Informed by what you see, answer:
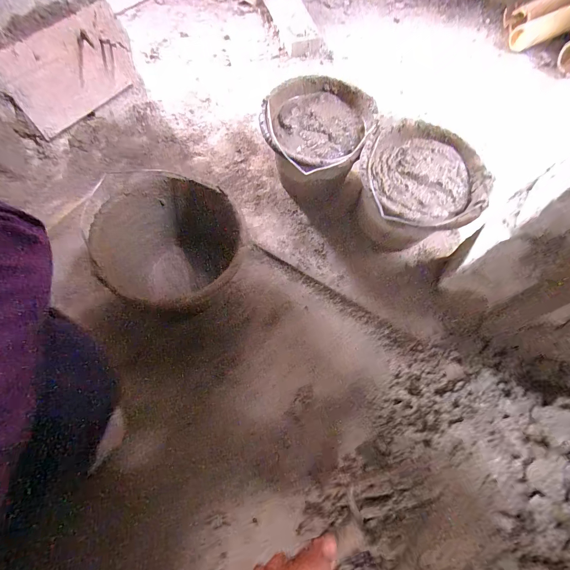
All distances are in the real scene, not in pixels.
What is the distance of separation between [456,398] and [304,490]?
11.79 inches

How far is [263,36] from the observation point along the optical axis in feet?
2.98

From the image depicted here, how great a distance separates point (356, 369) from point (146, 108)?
2.559 feet

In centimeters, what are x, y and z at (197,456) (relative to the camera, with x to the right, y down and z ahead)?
(-14.6, 28.4, 51.5)

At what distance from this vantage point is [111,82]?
67.8cm

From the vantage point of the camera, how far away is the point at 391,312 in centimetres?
62.6

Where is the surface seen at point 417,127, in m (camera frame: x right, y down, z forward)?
(0.255, -0.304, 0.600)

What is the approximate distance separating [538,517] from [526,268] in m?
0.33

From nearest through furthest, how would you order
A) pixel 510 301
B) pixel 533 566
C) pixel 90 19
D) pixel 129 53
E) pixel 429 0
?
pixel 533 566 < pixel 510 301 < pixel 90 19 < pixel 129 53 < pixel 429 0

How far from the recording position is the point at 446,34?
97.7cm

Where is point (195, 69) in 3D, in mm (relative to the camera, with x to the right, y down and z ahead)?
(-246, -598, 860)

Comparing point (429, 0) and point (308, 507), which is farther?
point (429, 0)

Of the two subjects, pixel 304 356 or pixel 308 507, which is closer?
pixel 308 507

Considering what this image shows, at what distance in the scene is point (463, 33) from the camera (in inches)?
38.36

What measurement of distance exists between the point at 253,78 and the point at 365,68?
0.34 meters

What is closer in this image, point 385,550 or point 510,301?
point 385,550

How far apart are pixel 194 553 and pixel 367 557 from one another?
0.816ft

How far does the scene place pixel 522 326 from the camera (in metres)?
0.52

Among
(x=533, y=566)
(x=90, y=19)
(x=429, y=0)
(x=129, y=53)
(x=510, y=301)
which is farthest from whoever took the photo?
(x=429, y=0)

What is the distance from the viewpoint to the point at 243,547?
1.522 ft

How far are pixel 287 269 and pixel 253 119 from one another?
425 mm

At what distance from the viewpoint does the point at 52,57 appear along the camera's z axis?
1.873ft

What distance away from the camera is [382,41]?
3.016ft
